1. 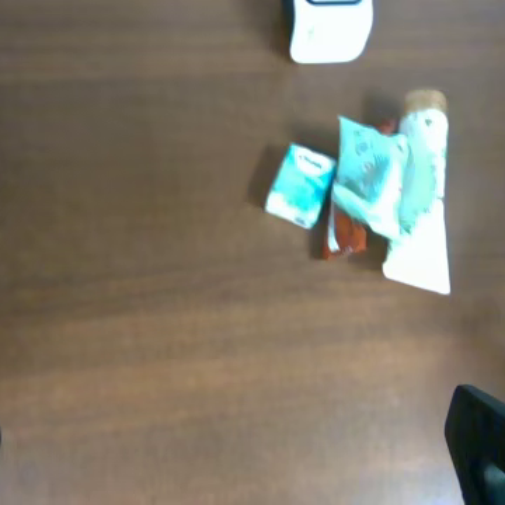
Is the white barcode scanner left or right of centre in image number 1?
Right
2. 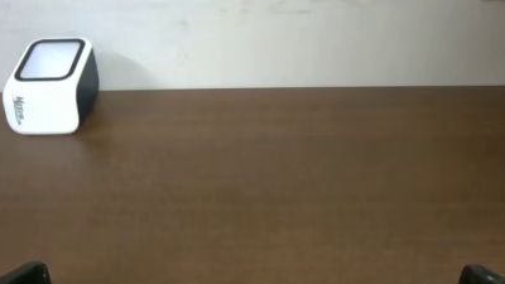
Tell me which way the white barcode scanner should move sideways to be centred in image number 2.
Right
